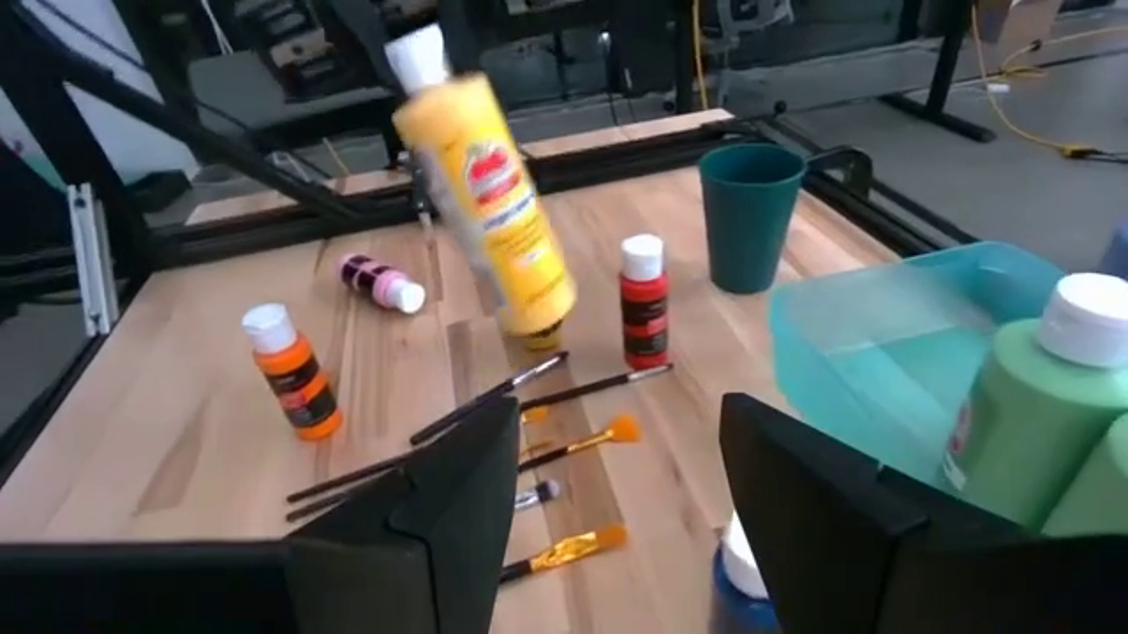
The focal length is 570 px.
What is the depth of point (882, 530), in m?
0.060
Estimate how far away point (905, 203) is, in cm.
230.5
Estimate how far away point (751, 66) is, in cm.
370.5
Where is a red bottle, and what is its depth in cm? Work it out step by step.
Pixel: (644, 303)
Endpoints: (621, 302), (667, 302)
Apparent span = 667 − 621 = 46 px
True span ≈ 3.1 cm
Distance from the camera = focal length × true span / apparent span = 570 × 3.1 / 46 = 38.4 cm
